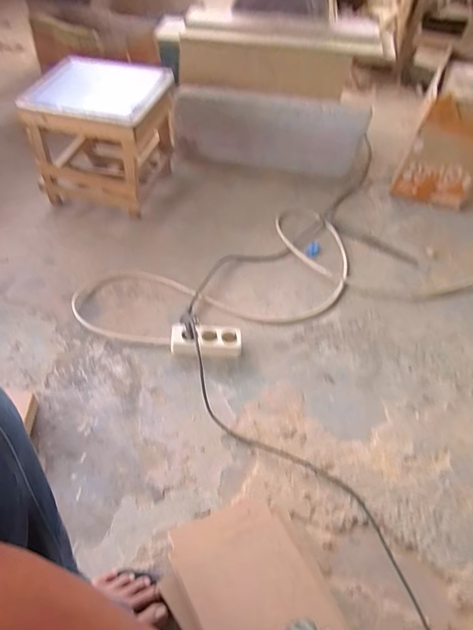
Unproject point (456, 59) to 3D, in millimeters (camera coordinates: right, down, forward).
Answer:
(606, -709, 1423)

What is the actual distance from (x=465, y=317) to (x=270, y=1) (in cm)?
102.0

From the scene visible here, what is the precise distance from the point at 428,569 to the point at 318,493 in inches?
7.85

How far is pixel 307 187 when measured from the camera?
4.475 ft

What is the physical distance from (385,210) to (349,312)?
18.29 inches

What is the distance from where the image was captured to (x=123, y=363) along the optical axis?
2.830ft

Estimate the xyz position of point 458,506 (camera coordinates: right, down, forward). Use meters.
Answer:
(0.390, 0.349, 0.746)

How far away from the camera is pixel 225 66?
1324 mm

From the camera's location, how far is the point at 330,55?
1343 mm

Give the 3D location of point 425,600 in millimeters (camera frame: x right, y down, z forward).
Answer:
(295, 455, 626)

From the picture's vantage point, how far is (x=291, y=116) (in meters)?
1.38

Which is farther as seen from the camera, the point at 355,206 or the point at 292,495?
the point at 355,206

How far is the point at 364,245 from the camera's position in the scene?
1234 millimetres

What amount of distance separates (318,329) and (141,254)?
0.50 meters

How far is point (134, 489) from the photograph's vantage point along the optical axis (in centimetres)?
67.5

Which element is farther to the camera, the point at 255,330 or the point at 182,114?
the point at 182,114

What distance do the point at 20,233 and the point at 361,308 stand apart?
972mm

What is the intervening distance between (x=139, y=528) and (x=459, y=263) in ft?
3.46

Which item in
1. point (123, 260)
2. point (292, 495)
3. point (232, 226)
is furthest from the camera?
point (232, 226)

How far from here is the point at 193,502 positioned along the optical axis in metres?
0.68

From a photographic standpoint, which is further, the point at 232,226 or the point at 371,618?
the point at 232,226

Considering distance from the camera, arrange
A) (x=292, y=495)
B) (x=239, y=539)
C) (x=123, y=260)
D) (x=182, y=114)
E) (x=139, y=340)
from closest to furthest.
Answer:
(x=239, y=539)
(x=292, y=495)
(x=139, y=340)
(x=123, y=260)
(x=182, y=114)

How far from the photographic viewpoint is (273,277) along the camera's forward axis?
1.11 meters
